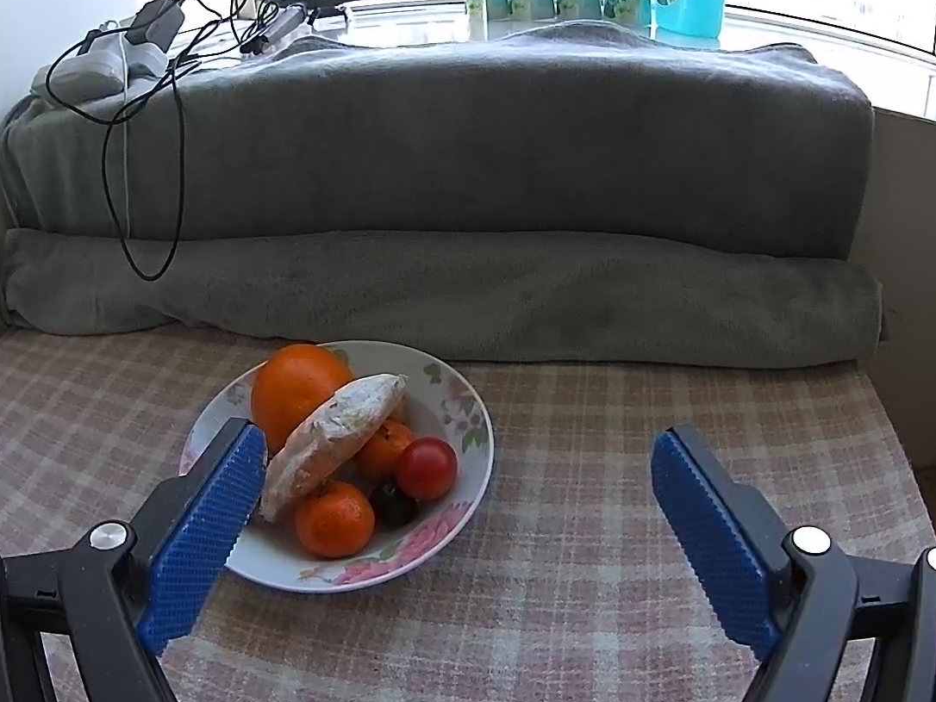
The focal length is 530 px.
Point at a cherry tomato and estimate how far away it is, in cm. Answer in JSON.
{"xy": [427, 469], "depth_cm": 25.4}
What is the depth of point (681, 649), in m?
0.189
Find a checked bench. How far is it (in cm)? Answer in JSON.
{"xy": [539, 688], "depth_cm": 18.4}
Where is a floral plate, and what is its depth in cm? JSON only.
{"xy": [445, 530], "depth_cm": 23.4}
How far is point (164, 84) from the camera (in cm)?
37.9
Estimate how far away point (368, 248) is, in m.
0.387
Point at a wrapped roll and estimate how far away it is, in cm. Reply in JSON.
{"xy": [336, 438], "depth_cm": 24.3}
